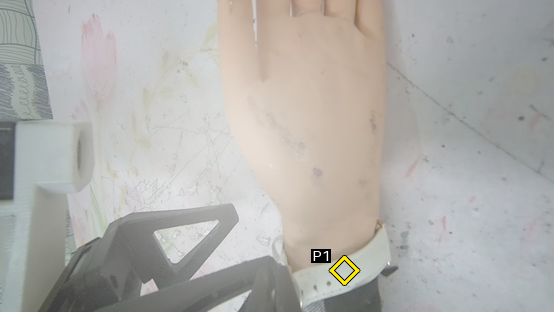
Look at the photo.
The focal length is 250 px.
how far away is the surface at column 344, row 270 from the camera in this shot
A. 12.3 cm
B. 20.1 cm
A
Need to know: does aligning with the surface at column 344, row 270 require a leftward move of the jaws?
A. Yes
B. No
B
